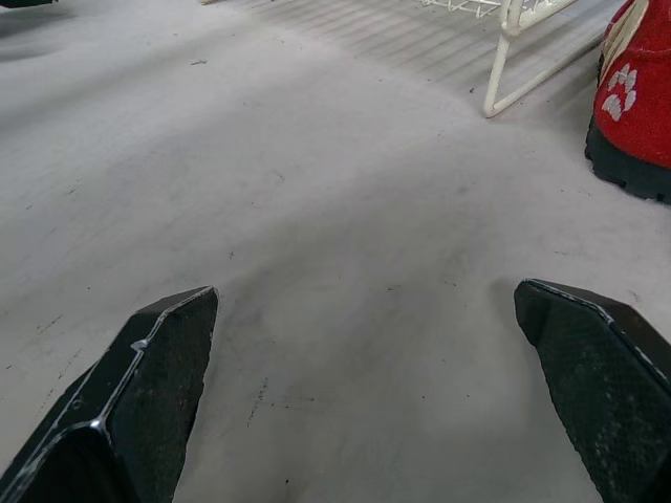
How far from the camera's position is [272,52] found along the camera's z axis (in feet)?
0.72

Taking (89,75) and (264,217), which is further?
(89,75)

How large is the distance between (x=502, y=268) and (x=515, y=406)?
0.04 metres

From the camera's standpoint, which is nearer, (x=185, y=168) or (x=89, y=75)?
(x=185, y=168)

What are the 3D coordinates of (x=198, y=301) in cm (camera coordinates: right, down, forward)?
(-3.1, 1.0, 9.2)

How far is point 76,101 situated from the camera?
0.20 metres

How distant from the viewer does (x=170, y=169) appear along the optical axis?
155 mm

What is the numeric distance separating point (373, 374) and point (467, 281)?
0.04 metres

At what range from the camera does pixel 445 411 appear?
8.9 centimetres

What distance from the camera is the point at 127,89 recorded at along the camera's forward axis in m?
0.20

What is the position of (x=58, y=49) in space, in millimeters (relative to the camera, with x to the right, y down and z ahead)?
(-170, -127, 249)

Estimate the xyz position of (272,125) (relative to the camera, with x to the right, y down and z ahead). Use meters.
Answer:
(-0.026, -0.055, 0.172)

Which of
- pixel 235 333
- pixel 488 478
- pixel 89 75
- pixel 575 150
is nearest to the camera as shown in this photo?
pixel 488 478

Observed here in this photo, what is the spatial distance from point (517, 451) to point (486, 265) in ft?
0.17

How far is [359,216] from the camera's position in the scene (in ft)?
0.43

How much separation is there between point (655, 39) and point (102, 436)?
6.57 inches

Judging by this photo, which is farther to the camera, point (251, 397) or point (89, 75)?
point (89, 75)

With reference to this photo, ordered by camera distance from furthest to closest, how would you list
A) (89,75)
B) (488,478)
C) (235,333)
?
(89,75) → (235,333) → (488,478)

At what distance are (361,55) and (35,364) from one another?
0.642 ft

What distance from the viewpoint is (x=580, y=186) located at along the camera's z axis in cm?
13.8

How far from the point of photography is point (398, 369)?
98 mm

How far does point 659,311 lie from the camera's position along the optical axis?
0.338 feet

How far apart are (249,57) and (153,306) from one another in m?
0.18
